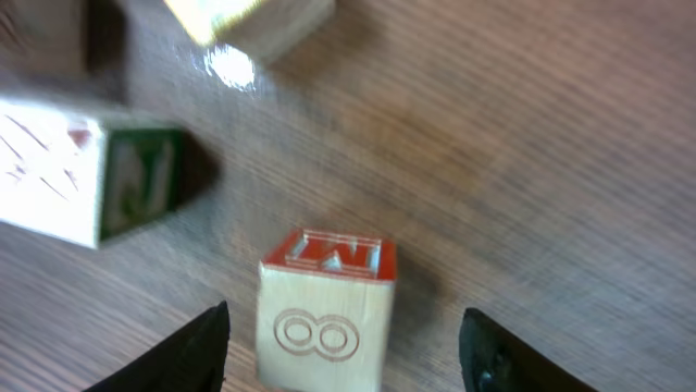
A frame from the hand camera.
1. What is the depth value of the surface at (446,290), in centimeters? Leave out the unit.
10.4
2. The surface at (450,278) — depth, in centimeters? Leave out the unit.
10.3
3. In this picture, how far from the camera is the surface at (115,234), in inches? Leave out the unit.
3.4
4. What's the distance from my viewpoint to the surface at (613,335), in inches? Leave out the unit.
4.0
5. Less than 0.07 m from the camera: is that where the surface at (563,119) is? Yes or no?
no
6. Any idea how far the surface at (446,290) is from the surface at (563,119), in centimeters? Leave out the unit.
5.6
